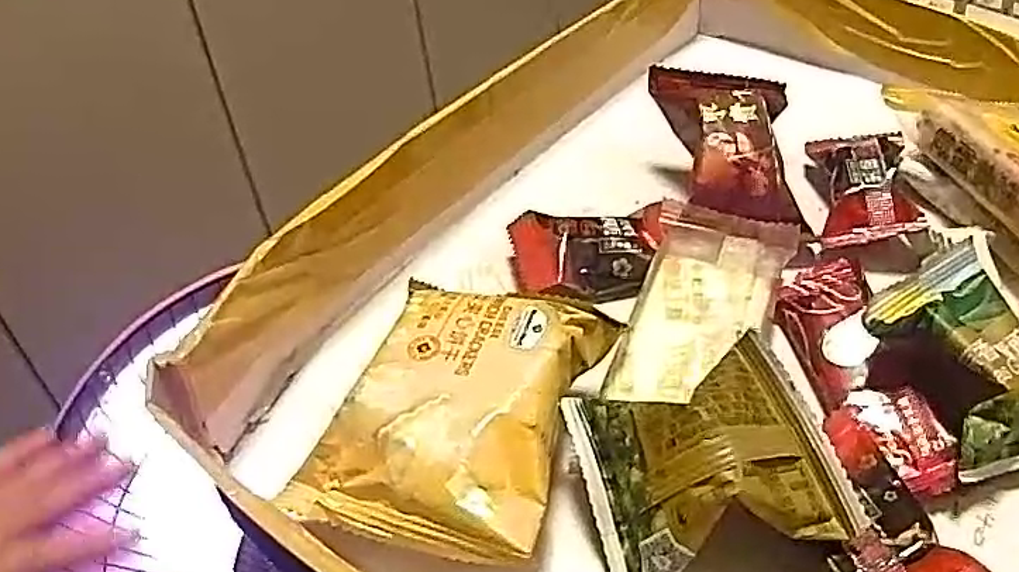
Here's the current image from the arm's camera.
Dragging the green packet near 950,334 to the right in the image: away from the centre or toward the centre? -> Away from the centre
Told to pick the object farther left in the photo, which should the robot choose: the dark red packet near 591,258 or the green packet near 950,334? -> The dark red packet
